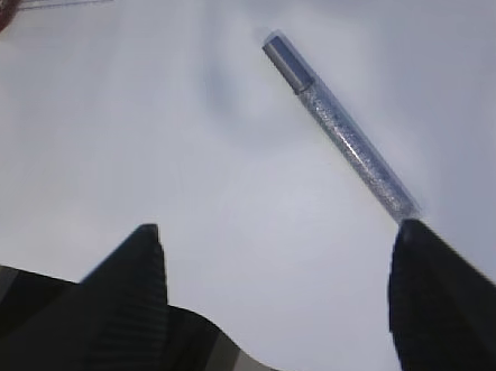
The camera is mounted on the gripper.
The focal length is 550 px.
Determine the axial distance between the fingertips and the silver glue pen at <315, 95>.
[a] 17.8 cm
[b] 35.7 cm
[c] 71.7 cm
[a]
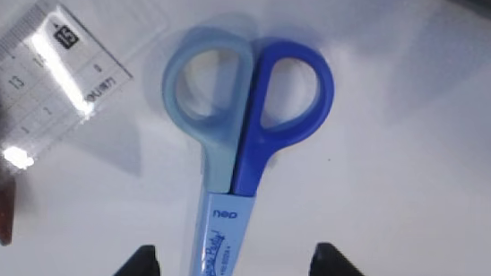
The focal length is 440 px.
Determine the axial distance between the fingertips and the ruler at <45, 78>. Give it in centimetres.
2.1 cm
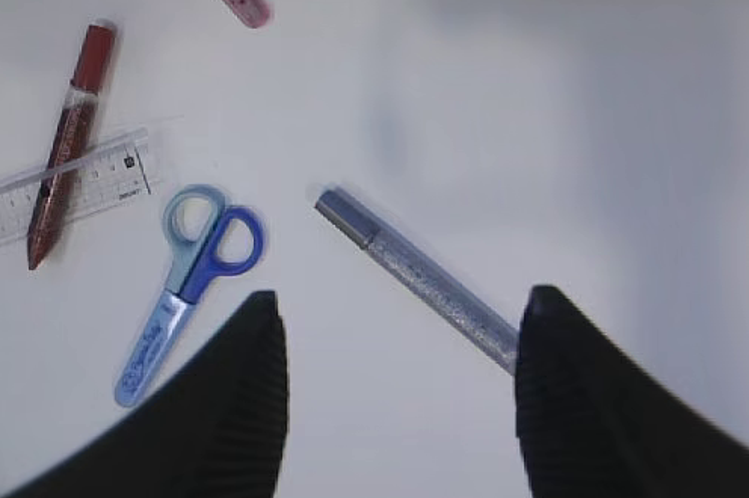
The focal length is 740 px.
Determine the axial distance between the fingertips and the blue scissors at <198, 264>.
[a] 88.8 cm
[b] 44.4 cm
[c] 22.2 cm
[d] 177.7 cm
[c]
